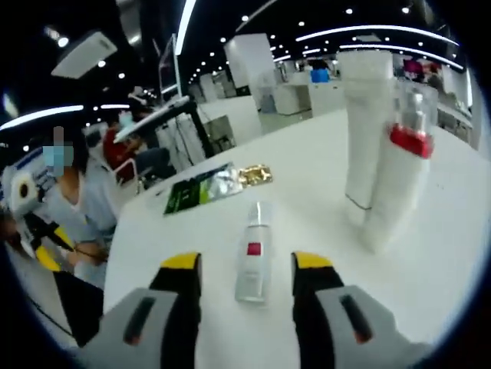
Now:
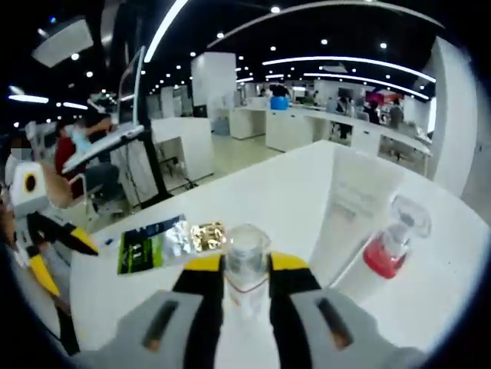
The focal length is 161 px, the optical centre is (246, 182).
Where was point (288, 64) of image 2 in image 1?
[322, 37]
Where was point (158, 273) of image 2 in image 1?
[204, 207]
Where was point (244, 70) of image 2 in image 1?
[279, 48]
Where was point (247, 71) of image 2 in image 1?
[282, 49]
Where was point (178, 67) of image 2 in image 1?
[211, 54]
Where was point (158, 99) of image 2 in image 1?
[198, 87]
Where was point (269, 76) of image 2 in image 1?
[306, 52]
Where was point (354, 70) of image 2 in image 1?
[387, 38]
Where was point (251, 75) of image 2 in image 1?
[287, 53]
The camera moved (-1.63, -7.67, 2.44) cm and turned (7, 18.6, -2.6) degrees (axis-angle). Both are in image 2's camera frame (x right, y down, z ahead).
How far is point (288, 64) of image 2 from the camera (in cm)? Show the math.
Same point in image 1: (322, 37)
Lens distortion: too large to triangulate
Depth ≈ 463.5 cm
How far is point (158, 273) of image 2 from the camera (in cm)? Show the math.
Same point in image 1: (204, 207)
Lens distortion: too large to triangulate
Depth ≈ 20.0 cm
